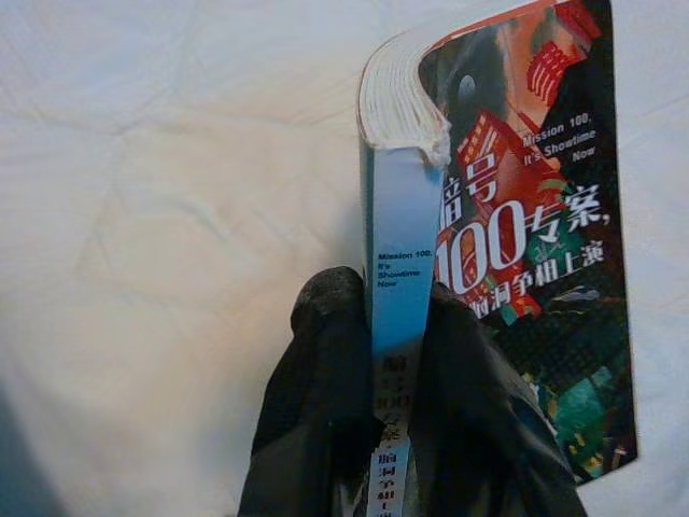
How far off is pixel <337, 176> from whoever took this picture?
(A) 238 millimeters (B) 463 millimeters
Answer: (A)
What's the distance from my viewpoint to pixel <94, 137>?
(A) 134 millimeters (B) 243 millimeters
Answer: (B)
Farther one, pixel <83, 308> or pixel <71, 59>?
(A) pixel <83, 308> (B) pixel <71, 59>
Answer: (B)
